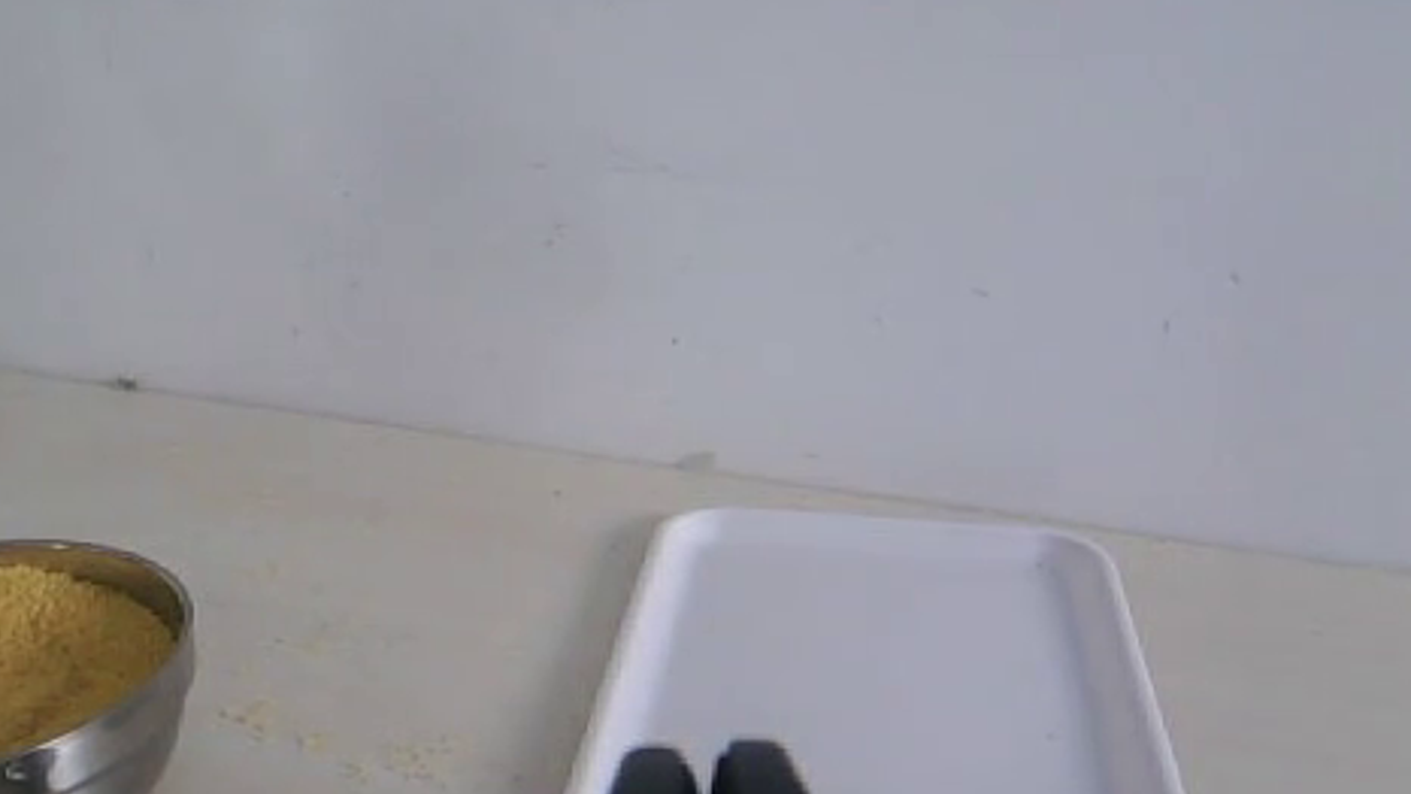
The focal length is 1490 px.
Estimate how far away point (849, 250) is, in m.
0.670
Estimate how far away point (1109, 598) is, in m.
0.611
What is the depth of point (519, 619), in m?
0.597
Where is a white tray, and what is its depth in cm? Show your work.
Location: (952, 683)
Endpoints: (605, 686), (1168, 746)
Apparent size = √((1168 − 605)² + (746 − 686)²) = 566 px
Real size ≈ 19.7 cm
Distance from the camera = focal length × real size / apparent size = 1490 × 19.7 / 566 = 51.9 cm
